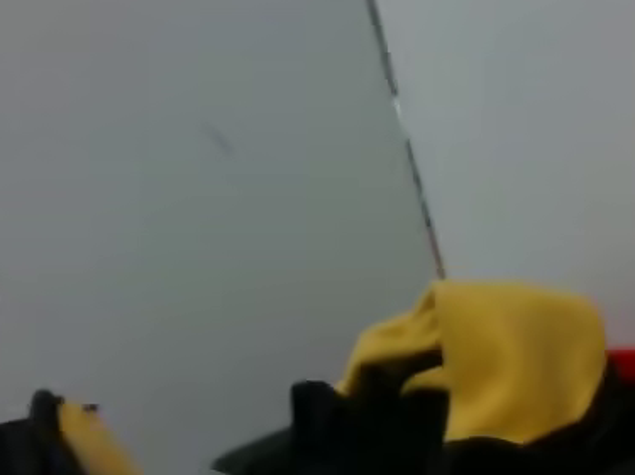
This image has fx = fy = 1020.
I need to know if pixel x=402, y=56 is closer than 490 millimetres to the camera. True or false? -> false
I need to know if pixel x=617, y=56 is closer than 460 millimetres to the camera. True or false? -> false
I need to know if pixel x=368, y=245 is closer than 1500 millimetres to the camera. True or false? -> true
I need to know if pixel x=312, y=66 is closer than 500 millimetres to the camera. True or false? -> false
